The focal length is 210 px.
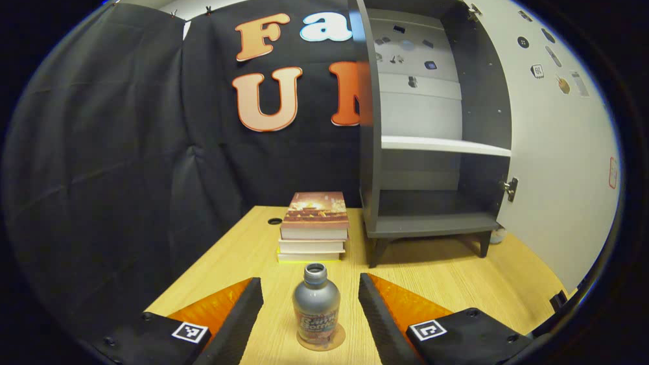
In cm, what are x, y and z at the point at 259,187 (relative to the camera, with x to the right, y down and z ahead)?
(-31.4, 2.5, 96.0)

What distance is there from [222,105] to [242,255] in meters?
0.785

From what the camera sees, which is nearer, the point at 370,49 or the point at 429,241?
the point at 370,49

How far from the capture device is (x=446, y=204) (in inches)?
21.28

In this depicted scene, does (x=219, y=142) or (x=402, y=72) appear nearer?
(x=402, y=72)

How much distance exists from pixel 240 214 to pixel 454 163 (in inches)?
40.97

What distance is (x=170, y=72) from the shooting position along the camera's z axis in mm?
663

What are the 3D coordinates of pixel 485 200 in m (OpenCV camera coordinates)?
(0.491, 0.057, 0.489)

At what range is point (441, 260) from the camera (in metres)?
0.470

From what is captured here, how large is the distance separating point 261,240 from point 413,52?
3.009 ft

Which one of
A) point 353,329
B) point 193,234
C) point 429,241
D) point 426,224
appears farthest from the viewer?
point 193,234

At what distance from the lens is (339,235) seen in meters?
0.497

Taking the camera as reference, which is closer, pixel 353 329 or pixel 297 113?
pixel 353 329

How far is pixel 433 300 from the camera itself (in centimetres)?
33.7

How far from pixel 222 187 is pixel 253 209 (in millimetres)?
238

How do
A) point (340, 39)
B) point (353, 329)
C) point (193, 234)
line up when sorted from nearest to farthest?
point (353, 329) < point (340, 39) < point (193, 234)

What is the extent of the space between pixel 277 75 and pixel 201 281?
904 mm

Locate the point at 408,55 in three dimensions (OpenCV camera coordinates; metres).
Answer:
(0.306, -0.503, 0.555)

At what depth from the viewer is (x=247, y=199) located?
0.994 meters

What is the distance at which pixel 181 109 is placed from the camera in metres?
0.772

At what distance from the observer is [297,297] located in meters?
0.225

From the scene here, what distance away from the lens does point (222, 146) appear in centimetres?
92.9

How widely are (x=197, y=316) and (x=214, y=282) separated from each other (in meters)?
0.449
